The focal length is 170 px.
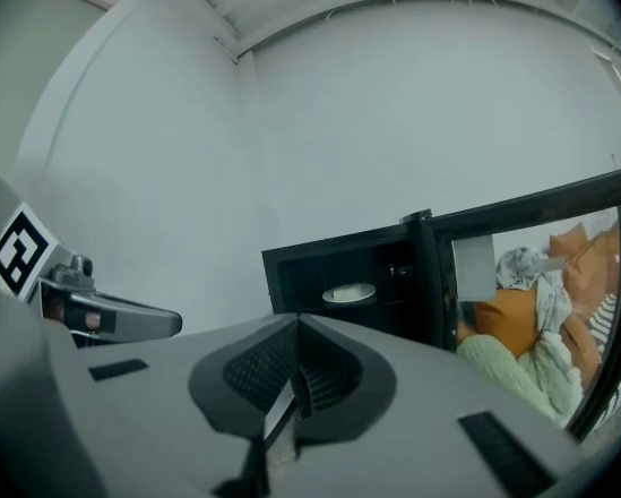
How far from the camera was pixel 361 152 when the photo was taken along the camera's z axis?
0.732m

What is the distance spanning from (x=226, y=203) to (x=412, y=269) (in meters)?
0.780

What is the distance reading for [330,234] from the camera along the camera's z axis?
2.701 feet

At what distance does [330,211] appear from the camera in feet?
2.659

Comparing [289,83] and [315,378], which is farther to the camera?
[289,83]

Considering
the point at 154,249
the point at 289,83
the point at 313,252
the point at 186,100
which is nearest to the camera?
the point at 313,252

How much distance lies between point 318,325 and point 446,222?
0.242 m

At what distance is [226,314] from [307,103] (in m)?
1.174

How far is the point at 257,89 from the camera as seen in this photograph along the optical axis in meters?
0.871

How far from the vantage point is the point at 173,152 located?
506 millimetres

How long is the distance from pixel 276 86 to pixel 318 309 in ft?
4.383

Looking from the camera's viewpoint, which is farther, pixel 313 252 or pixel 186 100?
pixel 186 100

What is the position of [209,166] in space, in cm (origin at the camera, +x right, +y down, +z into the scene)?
(-46.9, -37.5, 66.7)

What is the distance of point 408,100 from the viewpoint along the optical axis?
0.612 m

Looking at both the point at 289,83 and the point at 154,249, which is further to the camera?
the point at 289,83

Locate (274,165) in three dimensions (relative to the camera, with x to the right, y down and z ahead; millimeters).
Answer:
(-205, -470, 886)

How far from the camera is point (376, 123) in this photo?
690mm

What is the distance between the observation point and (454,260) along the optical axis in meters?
0.228

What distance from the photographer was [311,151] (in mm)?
812

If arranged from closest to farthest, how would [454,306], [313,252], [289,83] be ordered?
[454,306] → [313,252] → [289,83]

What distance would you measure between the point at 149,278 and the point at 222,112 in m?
0.958

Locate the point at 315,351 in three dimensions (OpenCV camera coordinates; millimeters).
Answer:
(3, 60, 93)

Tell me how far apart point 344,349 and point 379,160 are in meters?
0.843
